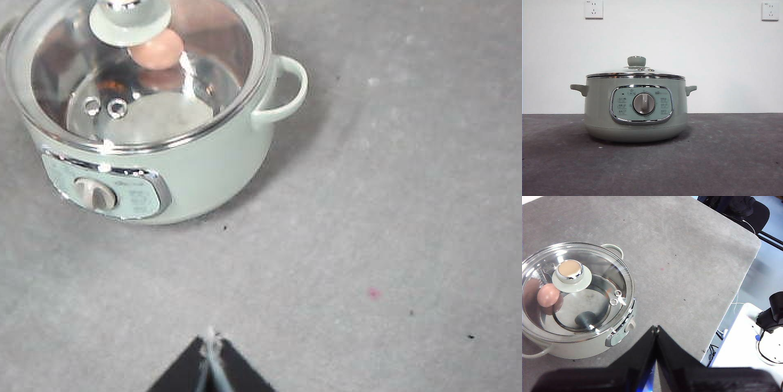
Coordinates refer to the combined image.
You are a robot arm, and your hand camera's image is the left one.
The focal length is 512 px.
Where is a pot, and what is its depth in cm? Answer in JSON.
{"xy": [150, 149], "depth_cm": 41.2}
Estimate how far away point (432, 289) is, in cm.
47.9
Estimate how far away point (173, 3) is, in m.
0.50
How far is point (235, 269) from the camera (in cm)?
50.4
